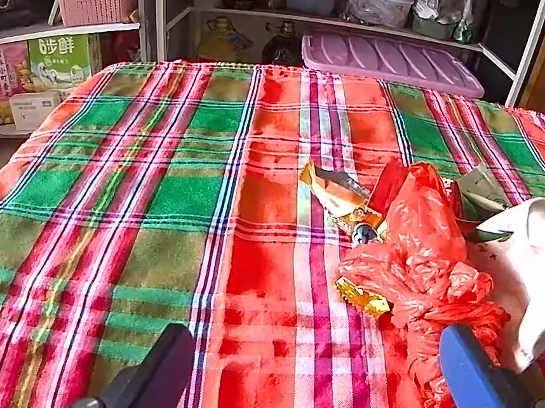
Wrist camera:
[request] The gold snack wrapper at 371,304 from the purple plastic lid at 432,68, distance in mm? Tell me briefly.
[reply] Roughly 1076 millimeters.
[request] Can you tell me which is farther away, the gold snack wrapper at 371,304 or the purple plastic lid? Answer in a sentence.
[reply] It would be the purple plastic lid.
